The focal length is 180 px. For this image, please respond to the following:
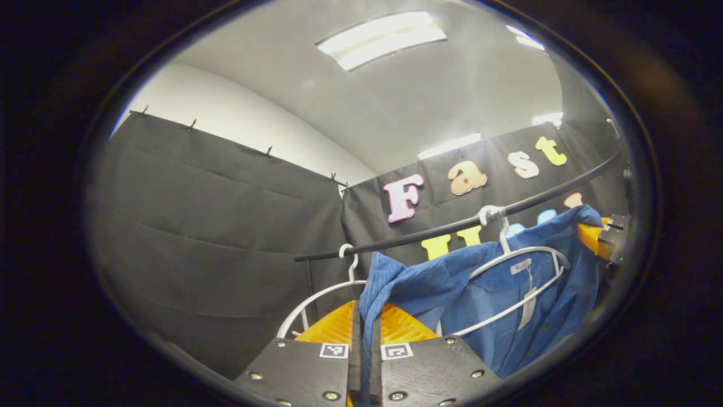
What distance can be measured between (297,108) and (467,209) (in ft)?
6.494

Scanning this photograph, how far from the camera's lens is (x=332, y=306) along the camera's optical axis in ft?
2.777

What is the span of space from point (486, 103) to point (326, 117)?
2.137m

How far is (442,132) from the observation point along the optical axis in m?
2.256

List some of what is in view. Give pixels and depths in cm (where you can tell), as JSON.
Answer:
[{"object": "white hanger", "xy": [513, 254]}, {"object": "blue shirt", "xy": [508, 294]}, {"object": "black rail", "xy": [452, 226], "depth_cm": 28.2}]

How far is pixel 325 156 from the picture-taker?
6.372ft

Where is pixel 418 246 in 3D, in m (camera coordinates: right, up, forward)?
(0.326, -0.259, 0.959)

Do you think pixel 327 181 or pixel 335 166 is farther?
pixel 335 166

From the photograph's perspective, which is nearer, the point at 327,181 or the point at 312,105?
the point at 327,181

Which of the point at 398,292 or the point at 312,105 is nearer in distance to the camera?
the point at 398,292

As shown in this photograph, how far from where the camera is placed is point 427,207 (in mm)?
1046

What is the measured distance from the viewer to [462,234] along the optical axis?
0.848 m

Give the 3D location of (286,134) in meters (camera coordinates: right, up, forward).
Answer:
(-0.717, 0.776, 1.499)

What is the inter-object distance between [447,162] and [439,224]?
19.48 inches

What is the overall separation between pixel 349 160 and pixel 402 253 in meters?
1.851

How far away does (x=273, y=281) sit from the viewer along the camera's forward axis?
735mm

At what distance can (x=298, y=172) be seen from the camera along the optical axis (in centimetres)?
122.8

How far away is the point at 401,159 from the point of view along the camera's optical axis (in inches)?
113.57
